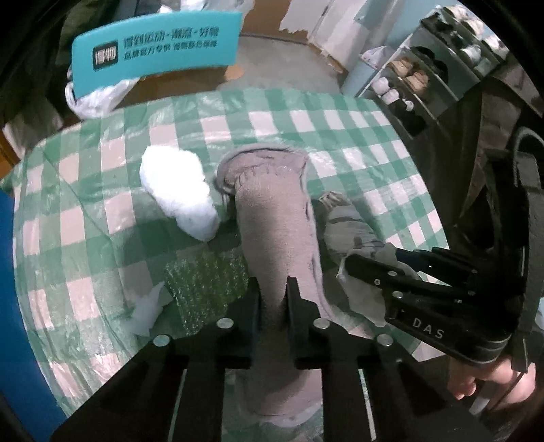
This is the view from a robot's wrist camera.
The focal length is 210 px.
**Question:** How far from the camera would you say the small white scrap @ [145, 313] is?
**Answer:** 13.3 cm

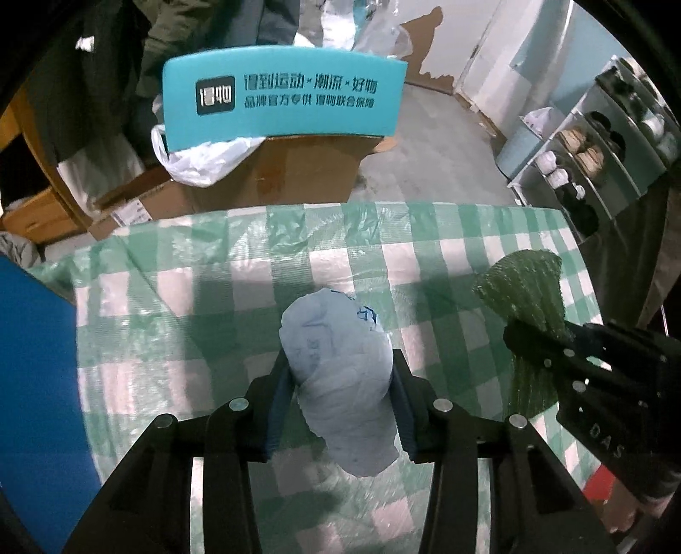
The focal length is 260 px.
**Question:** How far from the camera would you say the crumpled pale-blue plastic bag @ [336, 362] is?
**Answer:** 9.4 cm

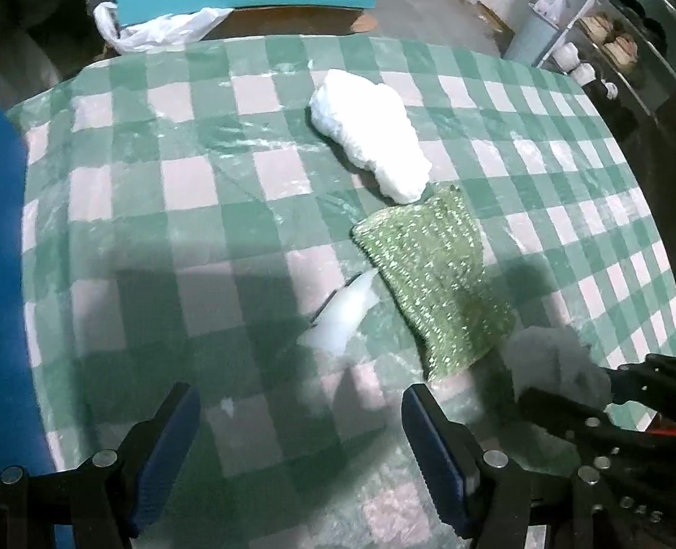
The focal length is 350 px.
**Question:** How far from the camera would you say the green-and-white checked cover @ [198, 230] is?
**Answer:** 17.3 cm

